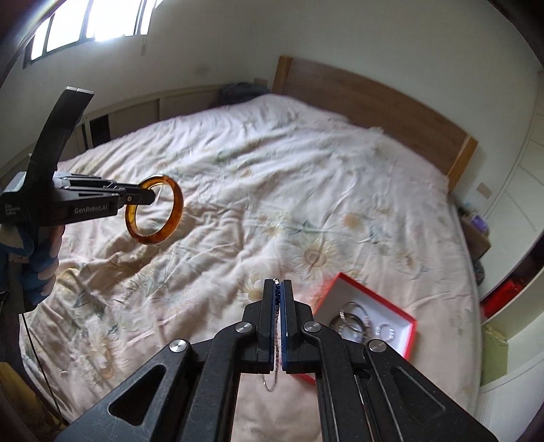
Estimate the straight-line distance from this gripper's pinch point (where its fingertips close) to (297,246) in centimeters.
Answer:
33.3

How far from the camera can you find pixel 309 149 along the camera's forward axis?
2.935 feet

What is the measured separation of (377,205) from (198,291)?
633 millimetres

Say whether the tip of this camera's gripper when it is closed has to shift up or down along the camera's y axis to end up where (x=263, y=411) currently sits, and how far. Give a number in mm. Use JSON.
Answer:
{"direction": "down", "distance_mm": 224}

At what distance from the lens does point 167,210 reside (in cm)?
44.0

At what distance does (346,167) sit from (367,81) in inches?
43.41

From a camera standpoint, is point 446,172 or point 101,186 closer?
point 101,186

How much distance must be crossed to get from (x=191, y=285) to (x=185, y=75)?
1.759m

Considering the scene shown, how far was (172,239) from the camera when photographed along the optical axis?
41.3cm

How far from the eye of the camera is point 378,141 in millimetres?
1141

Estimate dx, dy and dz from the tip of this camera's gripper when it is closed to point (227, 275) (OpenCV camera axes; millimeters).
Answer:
(-96, 46, 253)

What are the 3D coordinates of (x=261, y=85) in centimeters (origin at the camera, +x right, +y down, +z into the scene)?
(-16.2, -147.4, 173.7)

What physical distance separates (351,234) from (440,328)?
34.7 cm

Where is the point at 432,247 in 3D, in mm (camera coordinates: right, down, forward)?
(543, 56, 583)

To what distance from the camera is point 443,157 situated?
1.228 m

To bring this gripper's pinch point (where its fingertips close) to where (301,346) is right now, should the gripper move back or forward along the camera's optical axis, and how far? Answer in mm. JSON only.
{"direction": "back", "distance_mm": 56}

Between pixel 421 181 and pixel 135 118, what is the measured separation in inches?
79.66

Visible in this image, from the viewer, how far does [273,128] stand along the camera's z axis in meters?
1.035

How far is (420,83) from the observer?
1036mm

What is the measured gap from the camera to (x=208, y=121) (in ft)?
3.195

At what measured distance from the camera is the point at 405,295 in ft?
1.342

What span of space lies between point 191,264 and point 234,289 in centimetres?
10.1

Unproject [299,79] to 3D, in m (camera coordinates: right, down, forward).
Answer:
(0.197, -1.362, 1.512)

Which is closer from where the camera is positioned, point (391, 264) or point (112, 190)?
point (112, 190)

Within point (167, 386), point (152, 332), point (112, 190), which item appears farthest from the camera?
point (152, 332)

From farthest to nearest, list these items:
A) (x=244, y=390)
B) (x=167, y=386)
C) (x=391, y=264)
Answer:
(x=391, y=264)
(x=244, y=390)
(x=167, y=386)

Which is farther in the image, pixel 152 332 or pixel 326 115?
pixel 326 115
